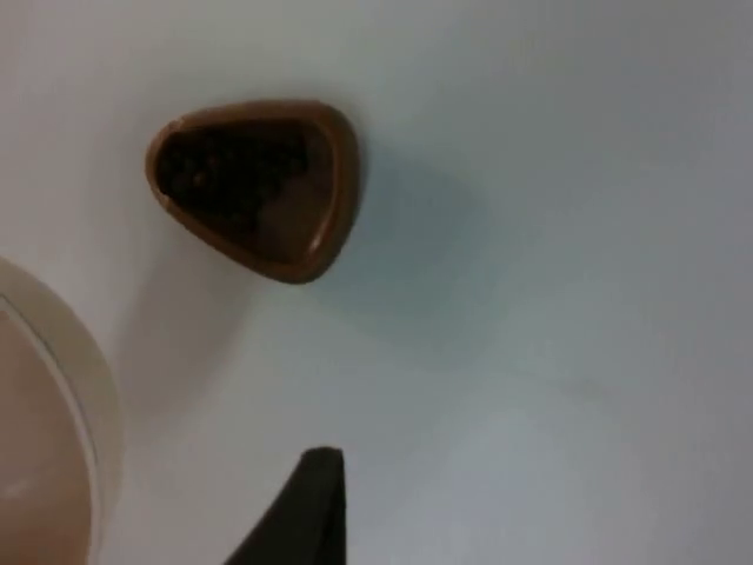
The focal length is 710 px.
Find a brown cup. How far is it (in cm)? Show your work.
Location: (299, 236)
Edges: (153, 192), (358, 192)
Size in pixels = 358 − 153 = 205 px
Real size ≈ 9.0 cm
Distance from the camera = focal length × real size ÷ size in pixels = 710 × 9.0 ÷ 205 = 31.2 cm
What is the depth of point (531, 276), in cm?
30.8
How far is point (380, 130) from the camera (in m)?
0.316
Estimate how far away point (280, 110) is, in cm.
30.1
